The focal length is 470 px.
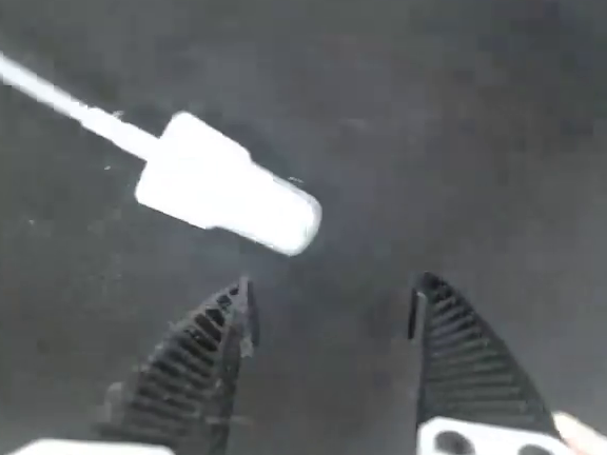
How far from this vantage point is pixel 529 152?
0.155 metres

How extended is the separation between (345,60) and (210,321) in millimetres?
82

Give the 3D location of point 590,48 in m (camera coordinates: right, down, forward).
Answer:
(0.088, -0.055, 0.145)

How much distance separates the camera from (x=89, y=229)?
147 mm

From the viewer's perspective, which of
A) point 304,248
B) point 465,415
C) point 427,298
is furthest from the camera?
point 304,248

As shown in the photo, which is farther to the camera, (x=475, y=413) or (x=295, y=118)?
(x=295, y=118)

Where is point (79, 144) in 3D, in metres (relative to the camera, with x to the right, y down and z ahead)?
(-0.064, -0.023, 0.138)

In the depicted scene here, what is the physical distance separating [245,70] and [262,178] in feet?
0.104

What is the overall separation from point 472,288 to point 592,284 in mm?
49

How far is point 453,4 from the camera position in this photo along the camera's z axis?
0.443 feet

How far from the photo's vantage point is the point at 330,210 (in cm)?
15.4

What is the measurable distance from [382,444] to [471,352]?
117 millimetres

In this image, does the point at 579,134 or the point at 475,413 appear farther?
the point at 579,134

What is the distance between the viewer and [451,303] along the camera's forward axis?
11.5cm

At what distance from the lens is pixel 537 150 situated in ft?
0.509

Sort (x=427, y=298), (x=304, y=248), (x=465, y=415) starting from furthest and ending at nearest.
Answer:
(x=304, y=248), (x=427, y=298), (x=465, y=415)

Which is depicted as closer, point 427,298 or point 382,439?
point 427,298

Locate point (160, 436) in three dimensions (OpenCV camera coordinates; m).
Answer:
(-0.025, 0.037, 0.084)

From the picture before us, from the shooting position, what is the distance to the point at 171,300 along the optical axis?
16.0cm

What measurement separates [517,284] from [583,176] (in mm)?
44

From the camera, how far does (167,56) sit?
0.432ft

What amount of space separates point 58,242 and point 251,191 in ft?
0.200

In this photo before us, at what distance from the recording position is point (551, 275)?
17.5 cm
